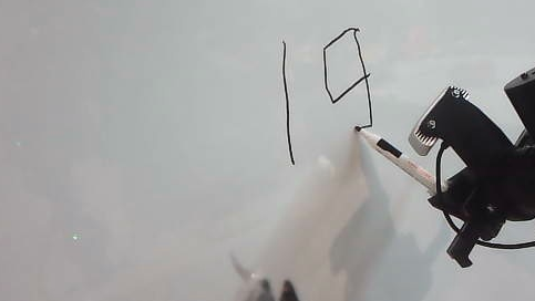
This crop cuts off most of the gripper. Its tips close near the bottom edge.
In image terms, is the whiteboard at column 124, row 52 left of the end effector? yes
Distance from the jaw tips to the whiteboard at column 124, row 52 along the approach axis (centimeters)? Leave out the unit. 33.9
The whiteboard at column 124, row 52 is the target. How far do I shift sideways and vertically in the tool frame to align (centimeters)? 16.6 to the left / 10.0 down
